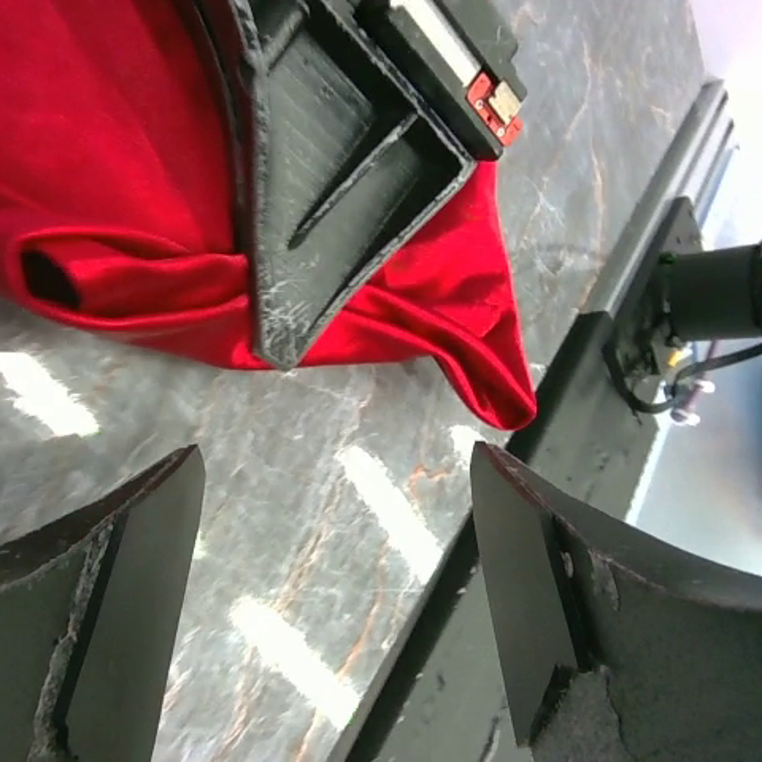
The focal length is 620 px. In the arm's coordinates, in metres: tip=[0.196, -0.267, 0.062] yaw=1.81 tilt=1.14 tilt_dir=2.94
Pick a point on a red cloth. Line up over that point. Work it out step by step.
Red cloth: pixel (50, 126)
Spot straight below the gripper: (212, 455)
Gap right in the image ~ -0.054 m
Gap up in the image ~ 0.084 m
Image right, in the arm's axes = (cos(yaw), sin(yaw)) = (cos(1.81), sin(1.81)) = (-0.237, 0.972)
Image up, in the arm's axes = (-sin(yaw), cos(yaw)) = (-0.972, -0.237)
Move = gap right * image right + gap up * image up = -0.054 * (-0.237, 0.972) + 0.084 * (-0.972, -0.237) = (-0.069, -0.072) m
Target = tip + move = (0.196, -0.267) + (-0.069, -0.072) = (0.127, -0.339) m
Distance to move = sqrt((-0.069)**2 + (-0.072)**2) = 0.100 m
Lined up before moving (within 0.02 m)? 0.100 >= 0.02, so no
